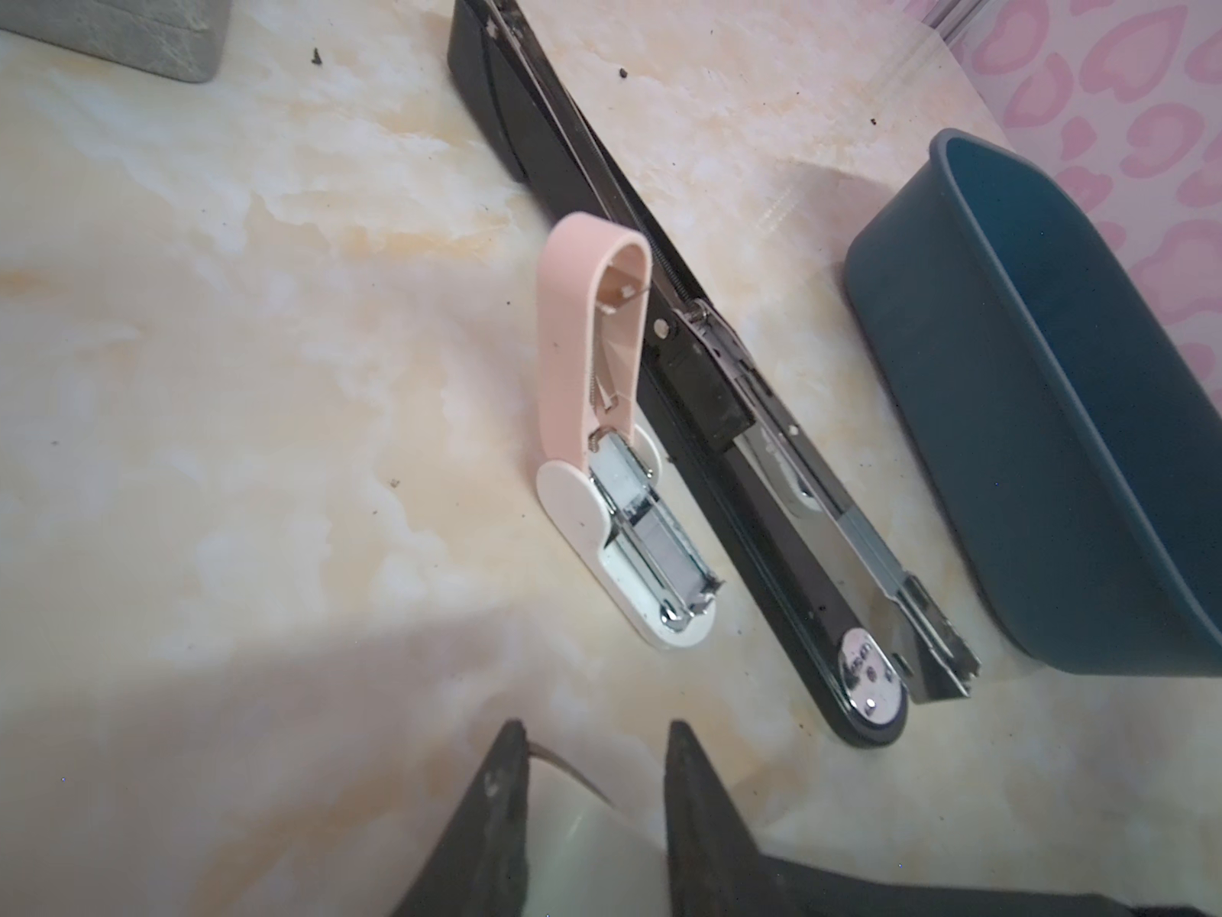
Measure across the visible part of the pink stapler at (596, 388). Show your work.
Real size: about 10.7 cm
Edge pixels: (561, 220), (651, 643)
Apparent size = sqrt((651 - 561)^2 + (643 - 220)^2) = 432 px
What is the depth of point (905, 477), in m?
0.238
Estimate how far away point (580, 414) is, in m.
0.122
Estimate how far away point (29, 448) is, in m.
0.107
